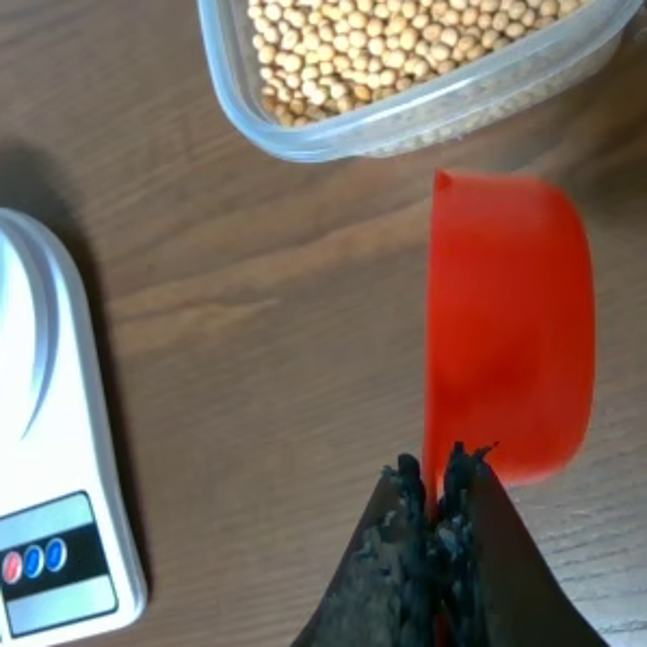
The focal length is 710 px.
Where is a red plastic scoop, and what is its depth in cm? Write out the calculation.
Pixel: (513, 334)
Edges: (430, 331), (594, 336)
Apparent size = sqrt((594 - 430)^2 + (336 - 331)^2) = 164 px
True size: about 2.8 cm
Distance = focal length * true size / apparent size = 710 * 2.8 / 164 = 12.1 cm
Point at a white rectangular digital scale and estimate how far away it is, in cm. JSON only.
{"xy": [3, 546], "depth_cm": 32.6}
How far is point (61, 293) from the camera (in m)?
0.33
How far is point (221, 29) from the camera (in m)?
0.26
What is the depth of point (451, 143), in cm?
29.5
